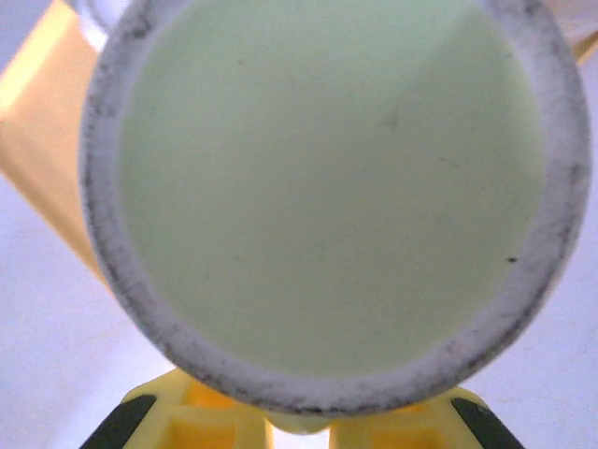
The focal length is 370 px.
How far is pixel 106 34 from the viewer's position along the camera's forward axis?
0.128 metres

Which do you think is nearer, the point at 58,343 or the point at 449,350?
the point at 449,350

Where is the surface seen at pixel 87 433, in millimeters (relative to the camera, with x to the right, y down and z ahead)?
(-157, 156, 272)

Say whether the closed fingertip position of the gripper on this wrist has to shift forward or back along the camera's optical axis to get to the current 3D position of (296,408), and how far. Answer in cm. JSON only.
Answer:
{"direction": "back", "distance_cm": 4.2}

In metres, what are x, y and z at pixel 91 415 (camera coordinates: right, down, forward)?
(-0.154, 0.143, 0.271)

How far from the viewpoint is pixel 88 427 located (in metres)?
0.272

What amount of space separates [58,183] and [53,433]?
19.0 centimetres

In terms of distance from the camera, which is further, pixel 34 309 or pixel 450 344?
pixel 34 309

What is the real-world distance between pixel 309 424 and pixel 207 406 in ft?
0.058

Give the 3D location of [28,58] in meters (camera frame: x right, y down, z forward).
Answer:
(-0.185, -0.114, 0.251)

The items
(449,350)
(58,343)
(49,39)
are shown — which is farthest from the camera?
(58,343)

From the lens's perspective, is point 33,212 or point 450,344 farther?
point 33,212

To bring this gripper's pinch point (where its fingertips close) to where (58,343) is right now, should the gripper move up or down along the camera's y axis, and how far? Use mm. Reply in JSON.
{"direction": "down", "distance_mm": 56}

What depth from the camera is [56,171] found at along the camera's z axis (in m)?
0.261

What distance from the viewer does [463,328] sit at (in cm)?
5.4

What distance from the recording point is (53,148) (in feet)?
0.852

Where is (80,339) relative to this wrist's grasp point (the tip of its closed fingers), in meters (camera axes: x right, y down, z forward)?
(-0.161, 0.051, 0.175)

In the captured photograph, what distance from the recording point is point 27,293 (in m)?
0.275

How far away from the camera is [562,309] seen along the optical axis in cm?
20.9

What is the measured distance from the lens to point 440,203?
0.055m

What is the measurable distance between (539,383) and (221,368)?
0.769 ft

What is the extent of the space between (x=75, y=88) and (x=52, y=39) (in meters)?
0.036

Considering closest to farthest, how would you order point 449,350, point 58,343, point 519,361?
point 449,350 → point 519,361 → point 58,343

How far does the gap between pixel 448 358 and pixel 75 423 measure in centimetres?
31.8

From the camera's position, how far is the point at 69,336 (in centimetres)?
27.0

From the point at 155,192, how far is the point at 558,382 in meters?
0.253

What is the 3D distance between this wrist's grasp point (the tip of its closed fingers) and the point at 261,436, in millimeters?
37
